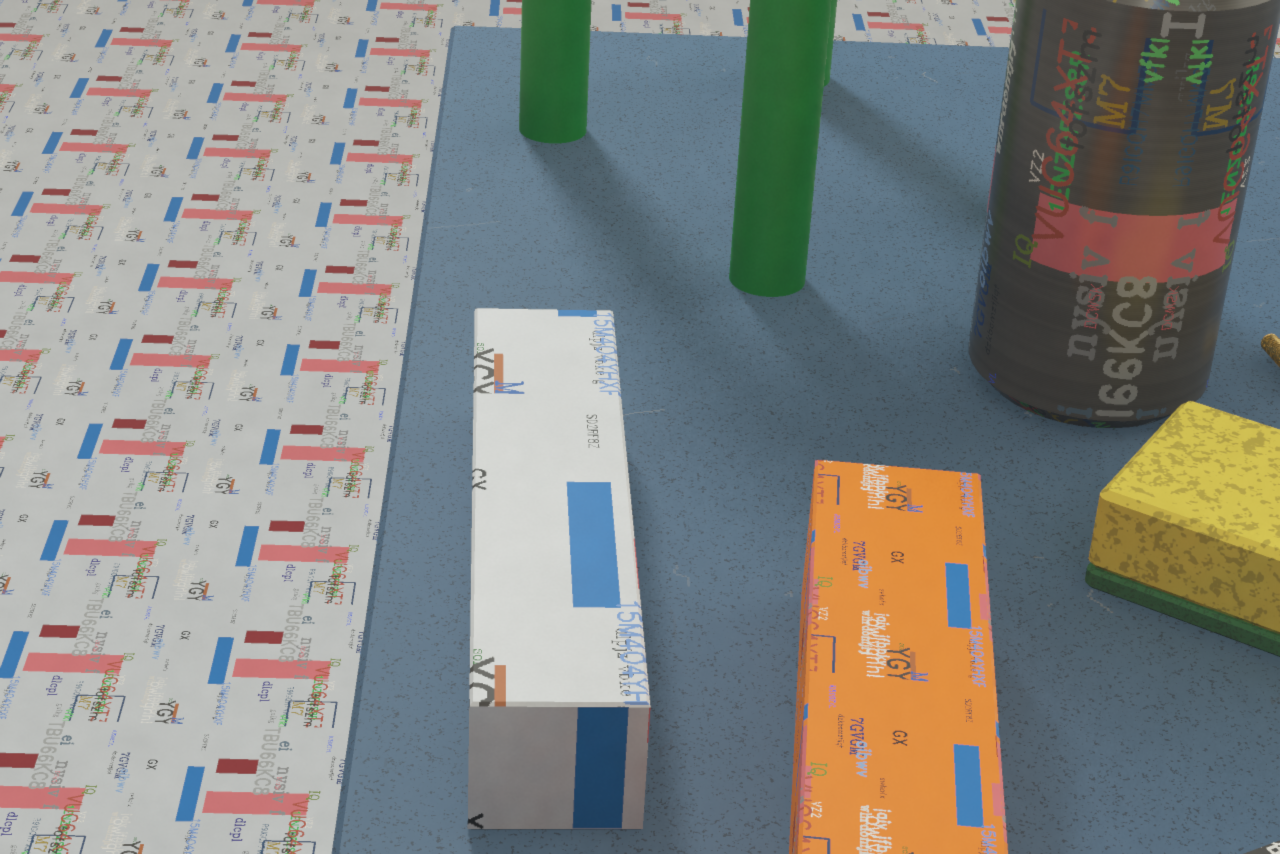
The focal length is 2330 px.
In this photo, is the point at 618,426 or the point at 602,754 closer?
the point at 602,754

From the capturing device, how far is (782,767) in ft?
1.813

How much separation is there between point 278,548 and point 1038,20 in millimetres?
1605

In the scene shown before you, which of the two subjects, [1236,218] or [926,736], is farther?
[1236,218]

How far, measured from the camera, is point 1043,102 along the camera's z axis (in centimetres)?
65.4

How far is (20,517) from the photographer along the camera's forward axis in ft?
7.205

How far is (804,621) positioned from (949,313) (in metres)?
0.221

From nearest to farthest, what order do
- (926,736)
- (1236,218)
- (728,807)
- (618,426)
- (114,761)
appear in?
1. (926,736)
2. (728,807)
3. (618,426)
4. (1236,218)
5. (114,761)

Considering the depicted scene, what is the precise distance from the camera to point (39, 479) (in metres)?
2.255

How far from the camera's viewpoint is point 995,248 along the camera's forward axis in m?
0.690

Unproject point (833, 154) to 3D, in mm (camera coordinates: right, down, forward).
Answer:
(72, -101, 862)

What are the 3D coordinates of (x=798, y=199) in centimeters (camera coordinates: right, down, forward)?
(5.1, -7.3, 74.5)

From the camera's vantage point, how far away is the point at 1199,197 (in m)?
0.656

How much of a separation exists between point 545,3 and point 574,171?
0.199 feet

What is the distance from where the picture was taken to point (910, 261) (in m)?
0.788

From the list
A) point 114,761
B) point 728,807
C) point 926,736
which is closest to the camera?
point 926,736

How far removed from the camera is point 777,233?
749 mm

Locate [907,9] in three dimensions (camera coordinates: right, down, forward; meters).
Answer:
(0.401, -0.626, 3.486)

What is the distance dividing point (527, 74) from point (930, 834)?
0.447 metres

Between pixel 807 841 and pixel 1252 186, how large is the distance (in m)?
0.468

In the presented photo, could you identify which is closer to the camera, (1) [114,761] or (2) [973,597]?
(2) [973,597]

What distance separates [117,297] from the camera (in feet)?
8.472

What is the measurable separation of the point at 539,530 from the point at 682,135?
1.091 feet
